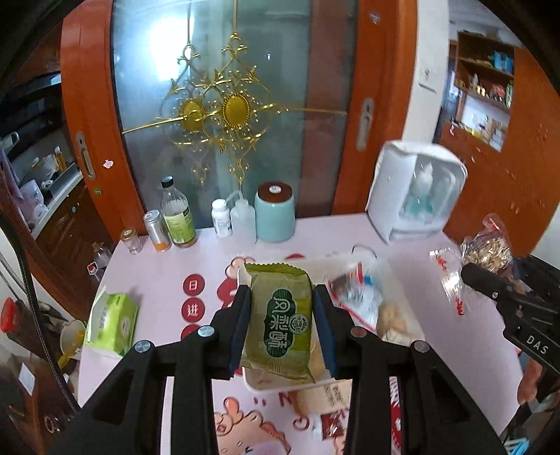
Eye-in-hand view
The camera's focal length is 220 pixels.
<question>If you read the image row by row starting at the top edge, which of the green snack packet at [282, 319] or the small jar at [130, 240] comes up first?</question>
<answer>The small jar.</answer>
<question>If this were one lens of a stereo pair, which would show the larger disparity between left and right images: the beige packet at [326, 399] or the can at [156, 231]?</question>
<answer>The beige packet.</answer>
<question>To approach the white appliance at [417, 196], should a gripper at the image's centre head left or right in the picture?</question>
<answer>Right.</answer>
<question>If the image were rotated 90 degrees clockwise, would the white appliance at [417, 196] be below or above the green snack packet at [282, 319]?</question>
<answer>Below.</answer>
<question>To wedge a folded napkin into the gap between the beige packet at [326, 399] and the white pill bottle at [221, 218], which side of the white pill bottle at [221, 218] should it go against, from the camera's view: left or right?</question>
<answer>Right.</answer>
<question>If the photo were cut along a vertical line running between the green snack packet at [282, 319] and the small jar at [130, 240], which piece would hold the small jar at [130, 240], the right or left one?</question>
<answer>Left.</answer>
